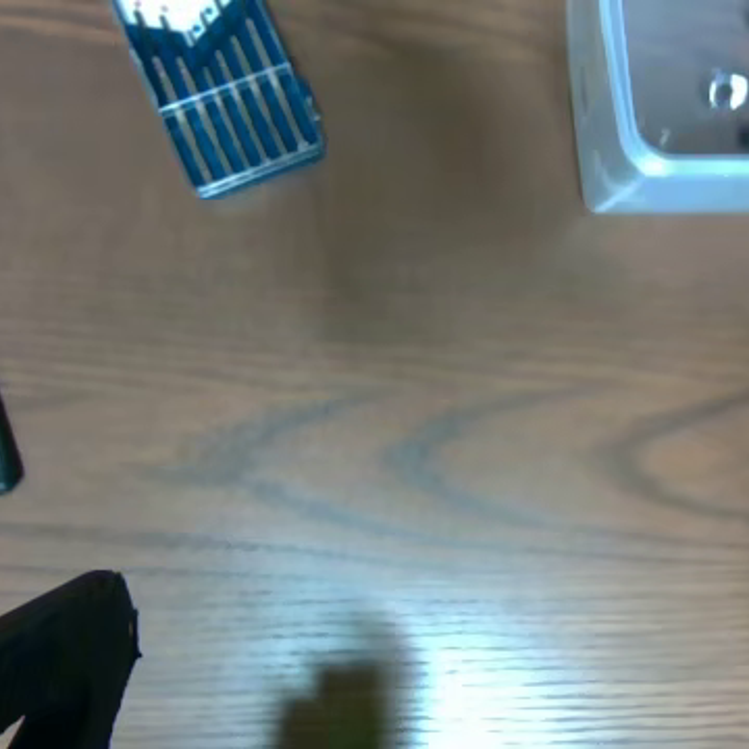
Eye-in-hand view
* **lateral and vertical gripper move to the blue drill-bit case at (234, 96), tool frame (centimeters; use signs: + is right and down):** -11.7, -4.9
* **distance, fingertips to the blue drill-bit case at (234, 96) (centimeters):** 32.0
